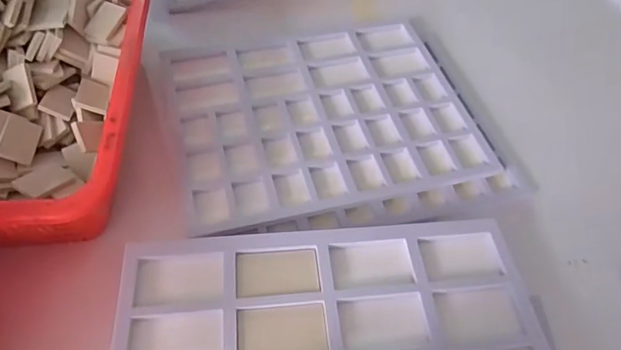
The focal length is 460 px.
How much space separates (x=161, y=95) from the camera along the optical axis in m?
0.699

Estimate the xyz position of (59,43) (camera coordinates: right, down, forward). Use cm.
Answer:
(-31.9, -16.7, 58.8)

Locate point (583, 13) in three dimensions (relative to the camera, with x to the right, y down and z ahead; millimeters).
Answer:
(511, -302, 864)

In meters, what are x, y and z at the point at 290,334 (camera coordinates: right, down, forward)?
(-0.020, 0.161, 0.464)

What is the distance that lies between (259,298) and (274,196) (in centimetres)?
14.8

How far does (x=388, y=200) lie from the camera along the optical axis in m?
0.610

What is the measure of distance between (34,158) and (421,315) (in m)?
0.490

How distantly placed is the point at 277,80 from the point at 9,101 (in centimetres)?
35.3

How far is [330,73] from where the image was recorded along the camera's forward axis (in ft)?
2.402

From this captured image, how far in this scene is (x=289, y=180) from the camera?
60.6 centimetres

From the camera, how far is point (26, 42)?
590 mm

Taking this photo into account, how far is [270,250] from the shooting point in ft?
1.700

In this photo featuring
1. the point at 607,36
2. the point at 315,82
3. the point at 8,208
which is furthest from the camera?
the point at 607,36

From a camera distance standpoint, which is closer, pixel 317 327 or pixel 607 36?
pixel 317 327

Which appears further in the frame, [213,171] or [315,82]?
[315,82]

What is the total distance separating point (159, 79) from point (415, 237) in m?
0.452

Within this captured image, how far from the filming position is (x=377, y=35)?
780mm

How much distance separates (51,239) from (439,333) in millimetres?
424

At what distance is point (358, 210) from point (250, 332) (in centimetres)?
21.4

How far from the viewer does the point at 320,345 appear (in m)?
0.457

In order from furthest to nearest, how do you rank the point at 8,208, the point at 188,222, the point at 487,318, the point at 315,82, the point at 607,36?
1. the point at 607,36
2. the point at 315,82
3. the point at 188,222
4. the point at 487,318
5. the point at 8,208

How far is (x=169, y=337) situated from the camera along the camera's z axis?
452 mm

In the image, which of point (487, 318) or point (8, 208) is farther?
point (487, 318)
